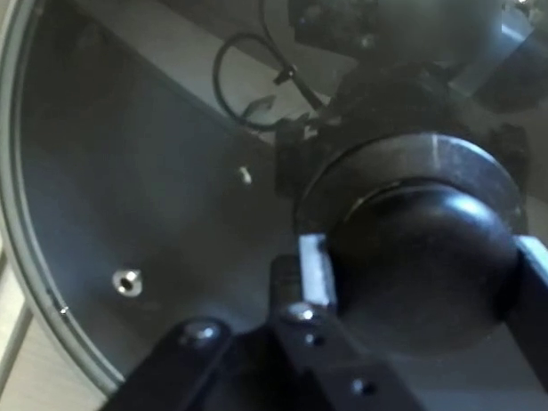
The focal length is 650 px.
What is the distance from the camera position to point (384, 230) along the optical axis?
0.155 meters

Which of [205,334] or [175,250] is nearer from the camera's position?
[205,334]

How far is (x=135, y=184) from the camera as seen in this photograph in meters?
0.229

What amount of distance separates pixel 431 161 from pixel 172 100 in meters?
0.097

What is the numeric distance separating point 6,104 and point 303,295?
12.5 centimetres

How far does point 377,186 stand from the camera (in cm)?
16.4

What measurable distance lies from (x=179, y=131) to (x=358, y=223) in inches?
3.55

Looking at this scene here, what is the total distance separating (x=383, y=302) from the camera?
157 millimetres

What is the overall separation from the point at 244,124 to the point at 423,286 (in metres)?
0.094

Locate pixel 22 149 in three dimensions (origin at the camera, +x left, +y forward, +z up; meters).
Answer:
(0.081, 0.215, 0.018)

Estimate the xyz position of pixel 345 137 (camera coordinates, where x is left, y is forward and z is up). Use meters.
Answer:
(-0.023, 0.211, 0.022)

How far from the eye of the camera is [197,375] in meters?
0.107

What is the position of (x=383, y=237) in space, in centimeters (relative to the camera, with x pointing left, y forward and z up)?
(-2.6, 15.4, -0.8)

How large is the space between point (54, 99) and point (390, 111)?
10.9 cm

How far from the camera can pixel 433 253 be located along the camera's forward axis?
0.503 feet

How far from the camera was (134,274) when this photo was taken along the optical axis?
0.767 feet

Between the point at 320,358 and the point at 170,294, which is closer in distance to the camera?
the point at 320,358

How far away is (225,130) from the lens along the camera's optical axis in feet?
0.735

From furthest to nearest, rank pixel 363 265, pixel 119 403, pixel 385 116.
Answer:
pixel 385 116 → pixel 363 265 → pixel 119 403

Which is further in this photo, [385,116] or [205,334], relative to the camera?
[385,116]

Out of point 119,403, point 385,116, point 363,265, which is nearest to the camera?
point 119,403

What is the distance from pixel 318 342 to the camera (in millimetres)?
117

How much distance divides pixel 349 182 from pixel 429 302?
0.036m
